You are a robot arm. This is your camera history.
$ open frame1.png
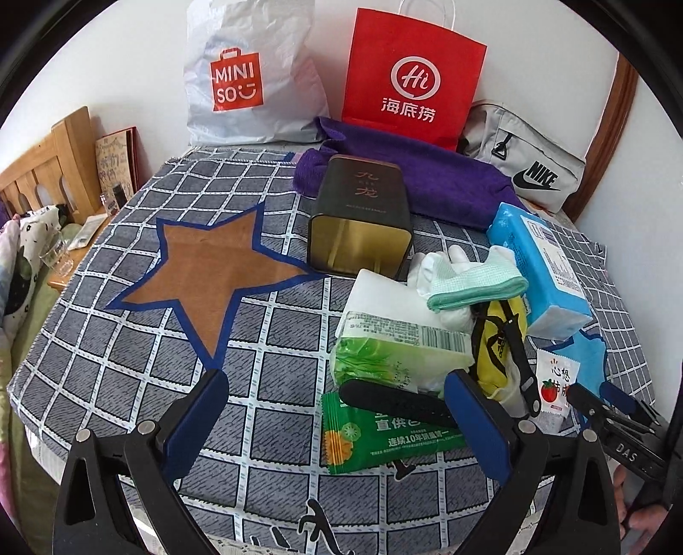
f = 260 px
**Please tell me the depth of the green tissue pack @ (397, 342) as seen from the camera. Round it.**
0.13 m

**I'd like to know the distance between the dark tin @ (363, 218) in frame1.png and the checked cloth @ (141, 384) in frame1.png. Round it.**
0.20 m

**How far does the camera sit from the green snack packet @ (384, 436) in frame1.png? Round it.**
0.14 m

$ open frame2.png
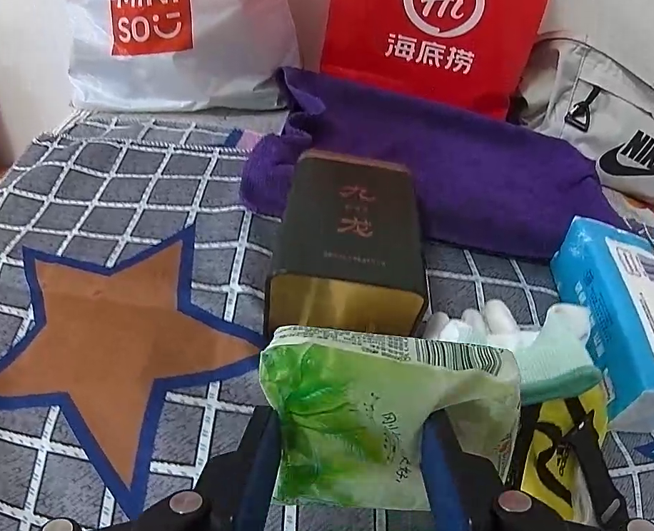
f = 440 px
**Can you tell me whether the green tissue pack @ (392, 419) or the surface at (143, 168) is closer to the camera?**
the green tissue pack @ (392, 419)

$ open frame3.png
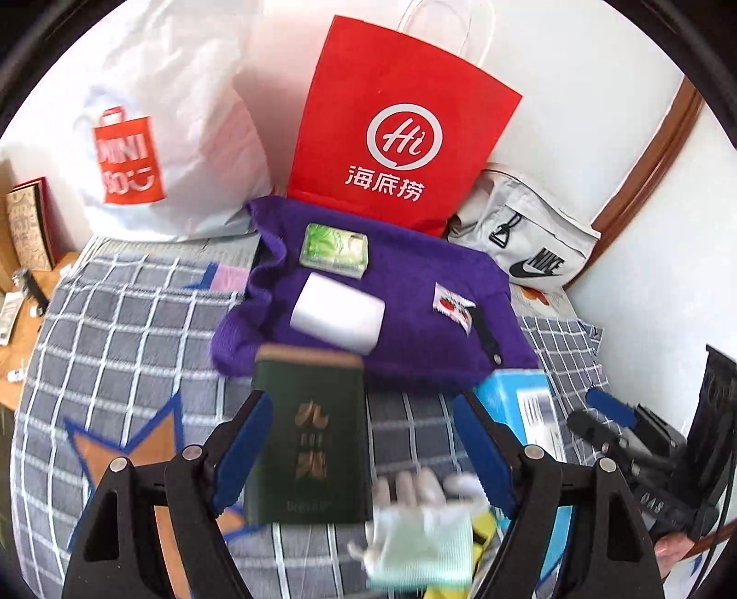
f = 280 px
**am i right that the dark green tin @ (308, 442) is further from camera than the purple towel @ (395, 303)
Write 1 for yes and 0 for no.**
0

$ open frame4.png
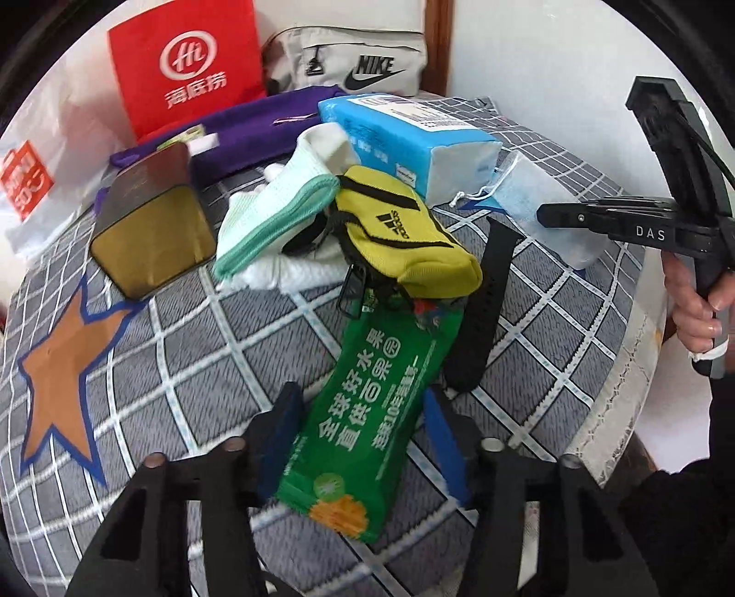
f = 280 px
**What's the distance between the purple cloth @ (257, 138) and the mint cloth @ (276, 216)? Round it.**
0.18 m

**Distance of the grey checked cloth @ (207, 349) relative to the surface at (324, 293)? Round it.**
0.07 m

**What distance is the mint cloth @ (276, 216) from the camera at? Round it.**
0.11 m

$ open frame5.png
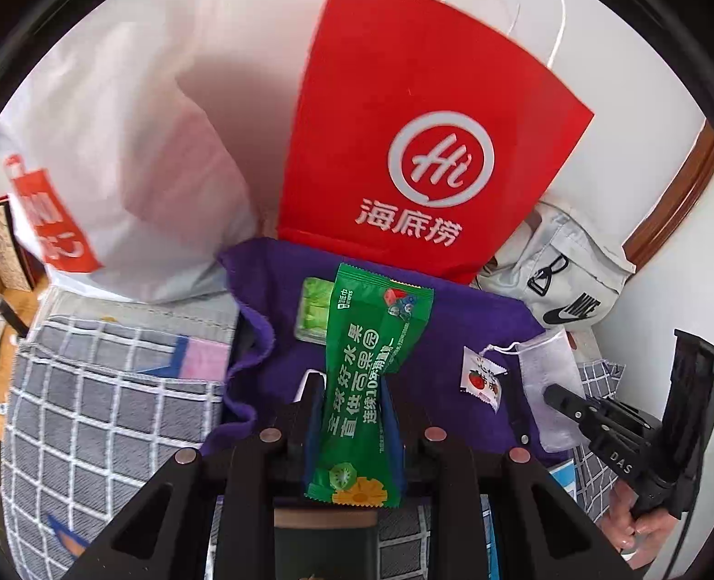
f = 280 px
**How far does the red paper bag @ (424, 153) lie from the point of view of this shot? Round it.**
0.19 m

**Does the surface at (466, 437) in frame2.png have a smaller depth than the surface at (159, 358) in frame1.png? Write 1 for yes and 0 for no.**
1

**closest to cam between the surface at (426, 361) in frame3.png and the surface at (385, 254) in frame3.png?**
the surface at (426, 361) in frame3.png

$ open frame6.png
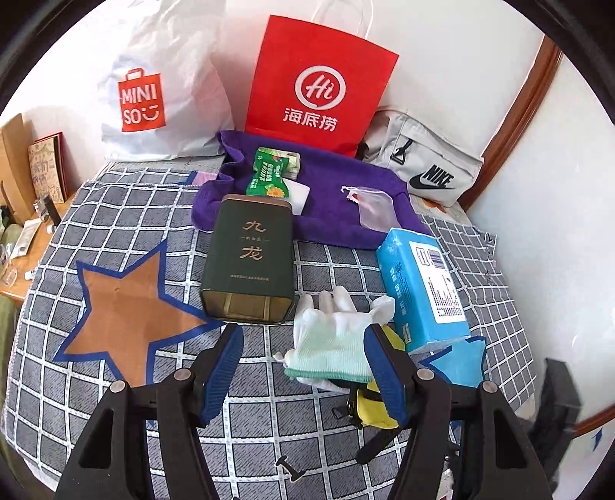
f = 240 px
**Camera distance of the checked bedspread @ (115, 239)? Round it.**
0.23 m

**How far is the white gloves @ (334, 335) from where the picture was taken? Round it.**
0.20 m

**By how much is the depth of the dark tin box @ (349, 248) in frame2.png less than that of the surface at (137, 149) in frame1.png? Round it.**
0.27 m

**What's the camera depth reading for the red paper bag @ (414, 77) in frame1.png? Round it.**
0.31 m

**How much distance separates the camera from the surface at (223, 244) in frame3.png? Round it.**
0.29 m

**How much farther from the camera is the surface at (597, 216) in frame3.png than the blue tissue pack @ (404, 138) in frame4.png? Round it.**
0.34 m

